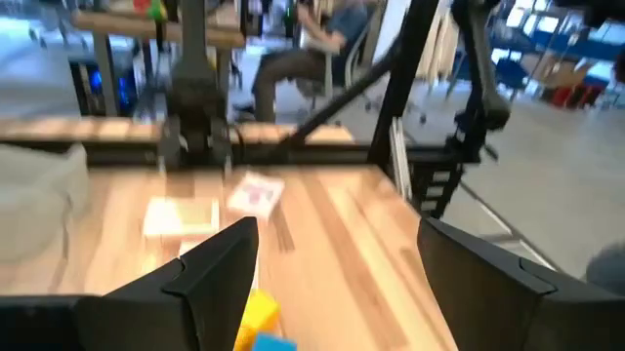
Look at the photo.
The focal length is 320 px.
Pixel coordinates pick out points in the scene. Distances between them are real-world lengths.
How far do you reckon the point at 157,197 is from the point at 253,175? approximately 0.15 meters
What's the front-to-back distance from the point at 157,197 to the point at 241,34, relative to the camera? approximately 1.09 meters
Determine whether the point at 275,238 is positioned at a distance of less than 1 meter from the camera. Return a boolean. true
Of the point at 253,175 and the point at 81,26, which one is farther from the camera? the point at 81,26
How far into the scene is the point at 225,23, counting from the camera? approximately 1.64 meters
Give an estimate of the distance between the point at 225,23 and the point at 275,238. approximately 1.55 meters
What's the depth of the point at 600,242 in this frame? approximately 2.07 meters
